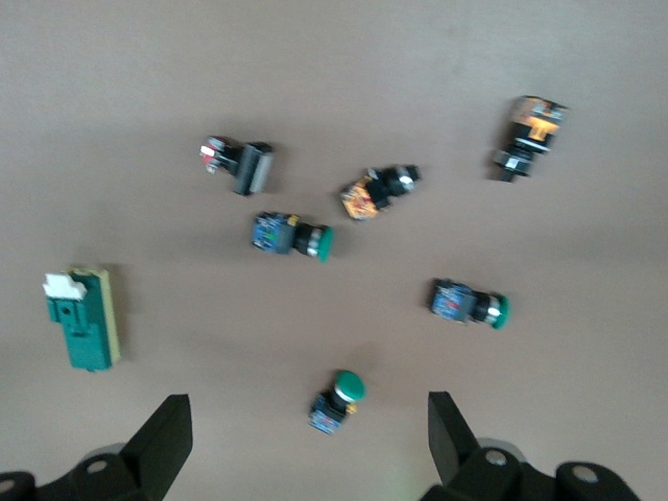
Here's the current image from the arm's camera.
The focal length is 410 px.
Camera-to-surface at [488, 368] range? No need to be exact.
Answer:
48 cm
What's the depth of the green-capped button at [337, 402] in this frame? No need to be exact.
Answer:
48 cm
